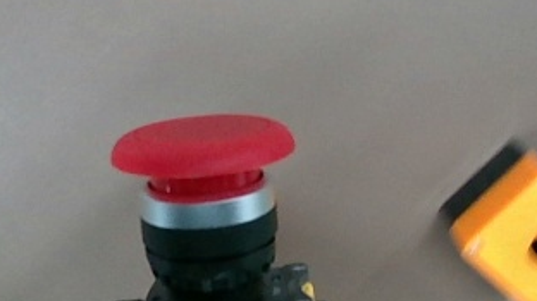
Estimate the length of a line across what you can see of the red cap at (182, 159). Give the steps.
Real size ~ 4.0 cm
Edge pixels: (114, 166), (291, 150)
Apparent size = sqrt((291 - 114)**2 + (166 - 150)**2) = 178 px
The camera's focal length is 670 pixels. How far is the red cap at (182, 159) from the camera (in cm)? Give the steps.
Depth = focal length * real size / apparent size = 670 * 4.0 / 178 = 15.1 cm
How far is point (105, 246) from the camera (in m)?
0.492
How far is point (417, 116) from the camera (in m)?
0.462
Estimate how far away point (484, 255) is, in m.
0.422
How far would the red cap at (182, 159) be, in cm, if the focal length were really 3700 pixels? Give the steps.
Depth = focal length * real size / apparent size = 3700 * 4.0 / 178 = 83.1 cm
